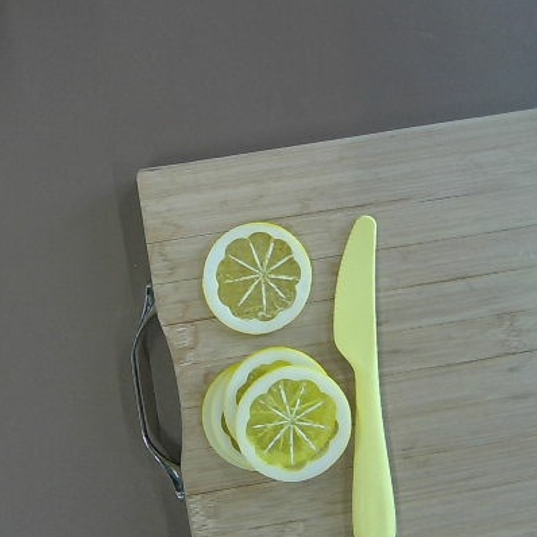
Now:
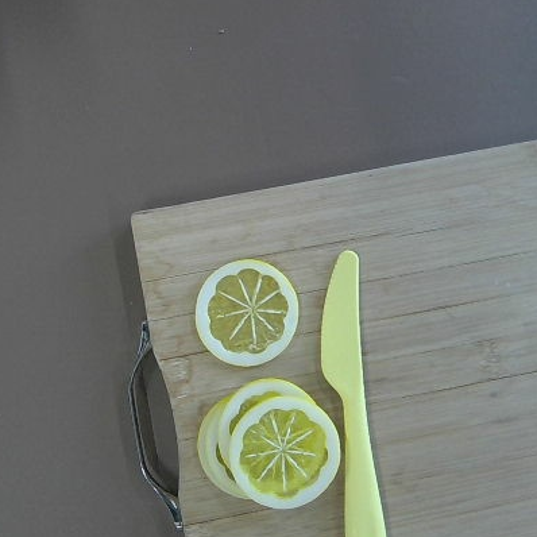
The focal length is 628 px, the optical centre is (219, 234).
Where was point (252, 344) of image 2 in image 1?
[262, 311]
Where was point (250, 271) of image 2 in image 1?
[261, 235]
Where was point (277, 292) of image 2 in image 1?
[289, 257]
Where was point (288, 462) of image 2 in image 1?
[296, 433]
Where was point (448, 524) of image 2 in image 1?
[459, 500]
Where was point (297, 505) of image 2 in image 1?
[304, 478]
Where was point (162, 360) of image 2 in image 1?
[167, 326]
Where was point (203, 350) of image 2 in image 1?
[209, 316]
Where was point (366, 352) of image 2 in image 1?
[381, 322]
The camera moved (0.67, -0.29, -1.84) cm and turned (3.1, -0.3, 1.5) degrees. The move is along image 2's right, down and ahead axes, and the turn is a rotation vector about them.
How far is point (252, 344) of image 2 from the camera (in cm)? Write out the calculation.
In image 1: (262, 311)
Lens distortion: small
Without the rotation = (262, 311) rotated by (-3.1, 0.3, -1.5) degrees = (268, 345)
Disparity in x = 268 - 252 = 16 px
Pixels from centre = 268 - 219 = 49 px
Depth = (focal length * move right - pixels from centre * move ahead) / disparity = (628 * 0.67 - 49 * (-1.84)) / 16 = (420.76 - (-90.16)) / 16 = 510.92 / 16 = 31.9 cm
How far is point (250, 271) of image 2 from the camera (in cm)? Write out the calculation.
In image 1: (261, 235)
Lens distortion: small
Without the rotation = (261, 235) rotated by (-3.1, 0.3, -1.5) degrees = (265, 268)
Disparity in x = 265 - 250 = 15 px
Pixels from centre = 265 - 219 = 46 px
Depth = (focal length * move right - pixels from centre * move ahead) / disparity = (628 * 0.67 - 46 * (-1.84)) / 15 = (420.76 - (-84.64)) / 15 = 505.4 / 15 = 33.7 cm
